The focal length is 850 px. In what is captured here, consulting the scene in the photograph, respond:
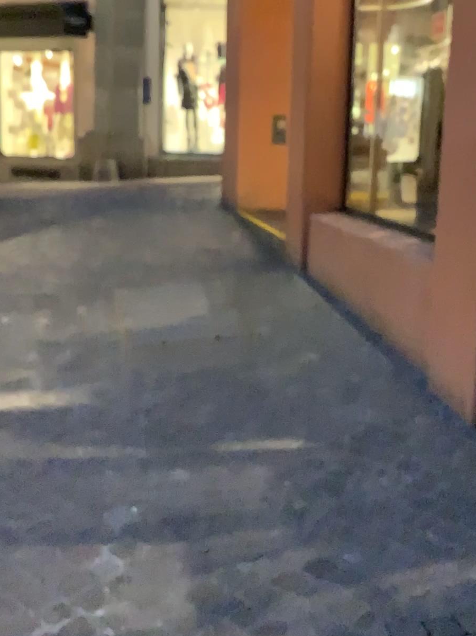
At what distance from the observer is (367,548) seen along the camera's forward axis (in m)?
2.54

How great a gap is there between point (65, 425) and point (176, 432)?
0.47 meters

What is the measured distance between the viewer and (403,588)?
234 cm

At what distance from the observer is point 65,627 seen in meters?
2.22

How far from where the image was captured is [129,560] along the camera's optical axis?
2.51 metres

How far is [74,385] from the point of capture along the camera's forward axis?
13.0 ft

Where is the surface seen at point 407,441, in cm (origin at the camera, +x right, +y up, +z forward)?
(64, -47, 328)

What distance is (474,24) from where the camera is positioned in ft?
10.9

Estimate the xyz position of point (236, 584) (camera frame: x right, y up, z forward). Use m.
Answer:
(0.00, -0.72, 2.38)

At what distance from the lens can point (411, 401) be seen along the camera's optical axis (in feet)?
12.1

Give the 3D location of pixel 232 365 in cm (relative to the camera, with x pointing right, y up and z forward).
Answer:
(-3, -23, 412)

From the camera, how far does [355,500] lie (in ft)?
9.28

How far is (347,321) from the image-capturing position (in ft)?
15.6
